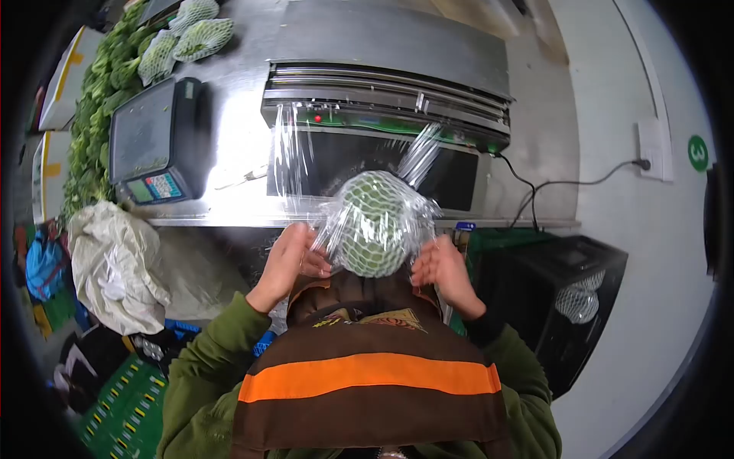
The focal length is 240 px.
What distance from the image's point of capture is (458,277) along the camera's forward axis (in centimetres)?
33.6

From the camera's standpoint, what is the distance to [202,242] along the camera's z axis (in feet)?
2.735

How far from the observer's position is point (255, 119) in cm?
51.2

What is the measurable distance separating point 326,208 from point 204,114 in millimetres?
492

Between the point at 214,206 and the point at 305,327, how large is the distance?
0.490 meters

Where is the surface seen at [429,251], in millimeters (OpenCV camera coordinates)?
(113, 52, 404)

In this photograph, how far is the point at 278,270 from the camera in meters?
0.306

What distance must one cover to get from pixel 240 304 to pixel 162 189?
0.476 m

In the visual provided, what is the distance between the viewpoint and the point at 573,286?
0.509 meters

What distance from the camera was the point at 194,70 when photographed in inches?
17.78

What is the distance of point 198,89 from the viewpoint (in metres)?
0.454

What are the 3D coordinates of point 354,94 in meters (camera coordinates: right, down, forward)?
(-0.020, -0.220, 0.361)

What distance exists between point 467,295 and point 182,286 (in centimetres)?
84.3

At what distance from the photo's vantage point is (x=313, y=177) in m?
0.606

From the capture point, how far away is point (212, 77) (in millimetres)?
474

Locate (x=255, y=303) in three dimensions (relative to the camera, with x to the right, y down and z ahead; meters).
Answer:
(-0.158, 0.117, 0.298)

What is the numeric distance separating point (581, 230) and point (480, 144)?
2.115 ft

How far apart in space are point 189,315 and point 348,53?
1.008 meters
